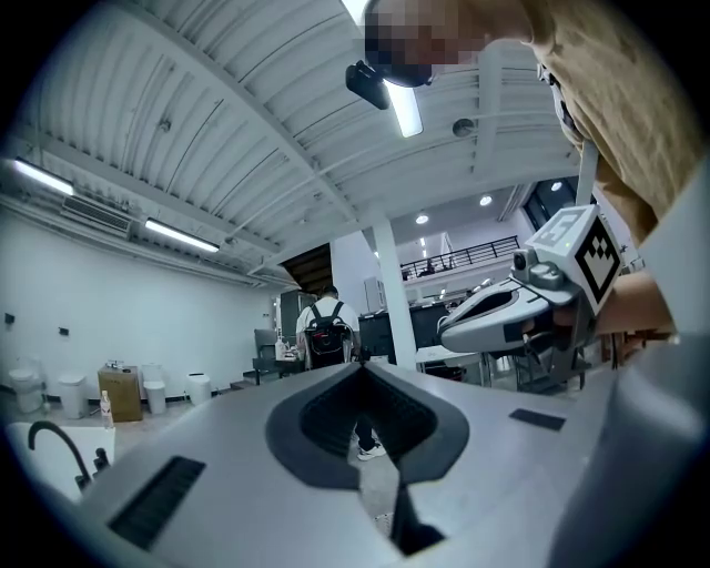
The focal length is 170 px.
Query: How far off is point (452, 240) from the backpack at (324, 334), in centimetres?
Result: 802.0 centimetres
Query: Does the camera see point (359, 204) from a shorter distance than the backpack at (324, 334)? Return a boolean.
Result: False
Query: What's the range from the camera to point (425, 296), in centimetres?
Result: 723.7 centimetres
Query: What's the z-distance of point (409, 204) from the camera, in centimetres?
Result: 211.1 centimetres
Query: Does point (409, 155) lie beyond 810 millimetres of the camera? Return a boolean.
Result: True
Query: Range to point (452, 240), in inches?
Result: 283.7 inches
